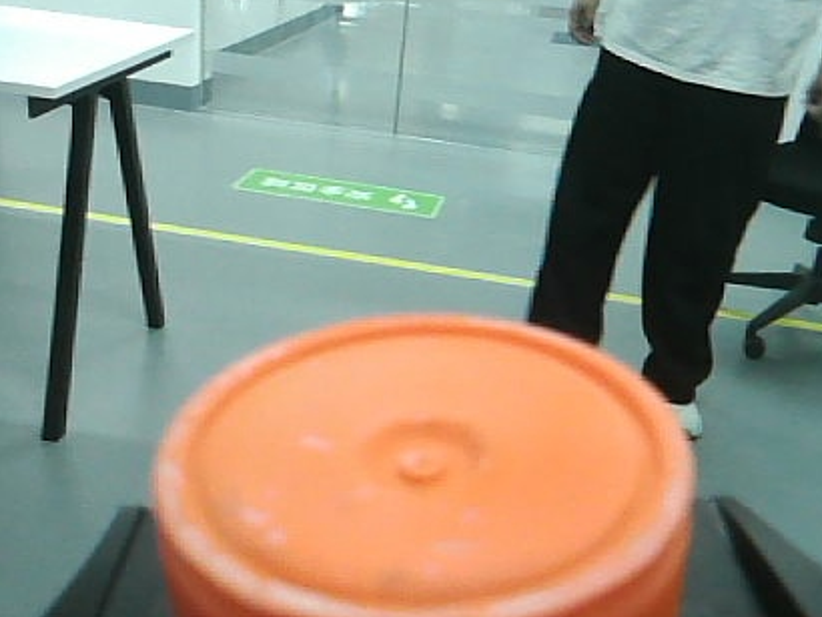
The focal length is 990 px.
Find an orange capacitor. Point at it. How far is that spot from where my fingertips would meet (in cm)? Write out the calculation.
Where the fingertips would meet: pixel (416, 545), depth ≈ 12.0 cm
Orange capacitor: pixel (426, 531), depth ≈ 7.5 cm
Ahead = object depth − fingertip depth = 7.5 − 12.0 = -4.5 cm
Right of the fingertips ≈ 0.1 cm
Down from the fingertips ≈ -1.2 cm
Distance = √(ahead² + right² + down²) = √((-4.5)² + 0.1² + (-1.2)²) = 4.7 cm
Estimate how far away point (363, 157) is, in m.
3.874
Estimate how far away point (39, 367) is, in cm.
221.5
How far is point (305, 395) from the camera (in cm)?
8.7
